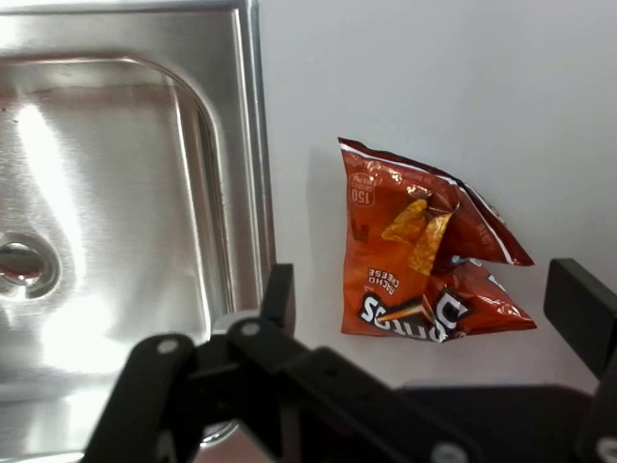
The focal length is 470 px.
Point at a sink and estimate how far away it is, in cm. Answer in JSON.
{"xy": [243, 161], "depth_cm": 30.0}
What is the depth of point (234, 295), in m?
0.34
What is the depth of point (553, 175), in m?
0.35
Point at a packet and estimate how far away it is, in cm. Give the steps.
Location: (393, 257)
Edge pixels: (436, 168), (439, 343)
Apparent span = √((439 − 436)² + (343 − 168)²) = 175 px
True span ≈ 10.7 cm
Distance from the camera = focal length × true span ÷ apparent span = 470 × 10.7 ÷ 175 = 28.7 cm
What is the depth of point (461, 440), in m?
0.07
